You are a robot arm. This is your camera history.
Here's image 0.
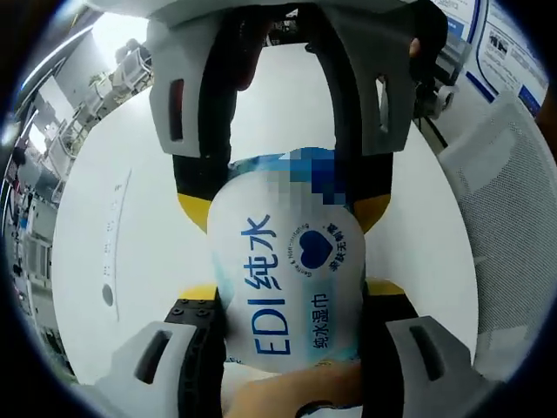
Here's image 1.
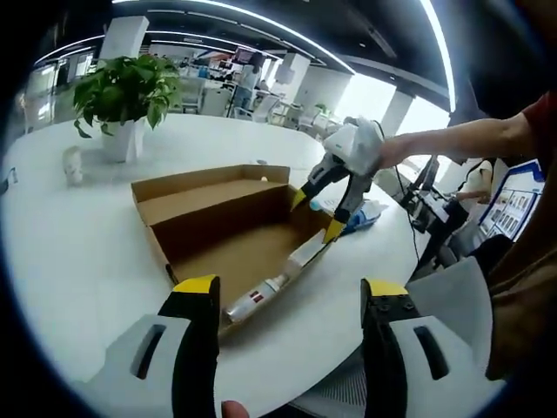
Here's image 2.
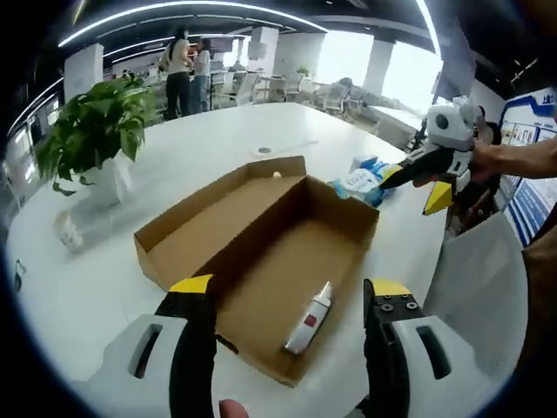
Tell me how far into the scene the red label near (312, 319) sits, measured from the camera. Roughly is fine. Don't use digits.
twenty-one centimetres
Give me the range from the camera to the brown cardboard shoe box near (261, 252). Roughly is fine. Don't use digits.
thirty centimetres
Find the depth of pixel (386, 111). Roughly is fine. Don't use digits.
two hundred six centimetres
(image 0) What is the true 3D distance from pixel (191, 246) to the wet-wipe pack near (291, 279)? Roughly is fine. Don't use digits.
eighteen centimetres
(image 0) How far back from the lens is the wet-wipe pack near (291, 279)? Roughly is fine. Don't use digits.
seven centimetres
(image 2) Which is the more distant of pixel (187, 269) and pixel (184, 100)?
pixel (184, 100)
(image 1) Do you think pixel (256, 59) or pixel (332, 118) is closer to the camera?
pixel (256, 59)
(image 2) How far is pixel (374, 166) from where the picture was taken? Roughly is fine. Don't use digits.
forty-nine centimetres
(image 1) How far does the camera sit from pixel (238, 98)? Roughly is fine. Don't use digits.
two hundred sixty-five centimetres
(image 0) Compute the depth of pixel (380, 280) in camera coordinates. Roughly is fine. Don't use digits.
nine centimetres
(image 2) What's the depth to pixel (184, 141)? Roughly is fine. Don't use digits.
fifty-eight centimetres
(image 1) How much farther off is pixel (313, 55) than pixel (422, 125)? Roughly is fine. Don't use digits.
ninety-five centimetres
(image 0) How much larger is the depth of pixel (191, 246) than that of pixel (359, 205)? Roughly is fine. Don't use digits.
twelve centimetres
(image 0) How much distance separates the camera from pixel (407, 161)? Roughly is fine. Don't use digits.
twenty-three centimetres
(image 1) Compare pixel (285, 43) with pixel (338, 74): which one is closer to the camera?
pixel (285, 43)
